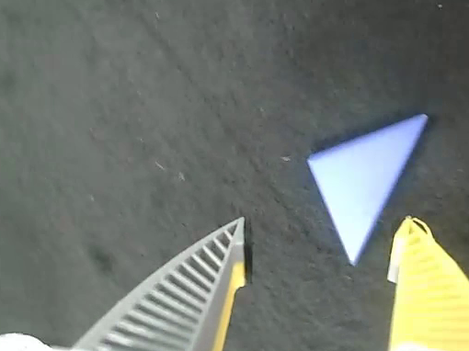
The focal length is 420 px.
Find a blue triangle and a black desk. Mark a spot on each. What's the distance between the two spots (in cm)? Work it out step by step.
Blue triangle: pixel (368, 173), depth ≈ 16.2 cm
Black desk: pixel (123, 89), depth ≈ 19.6 cm
Gap across the image ≈ 11.3 cm
Depth gap = 19.6 − 16.2 = 3.4 cm
Total distance = √(gap across the image² + depth gap²) = √(11.3² + 3.4²) = 11.8 cm
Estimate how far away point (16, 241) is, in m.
0.23
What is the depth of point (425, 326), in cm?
8.5
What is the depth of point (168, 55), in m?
0.19
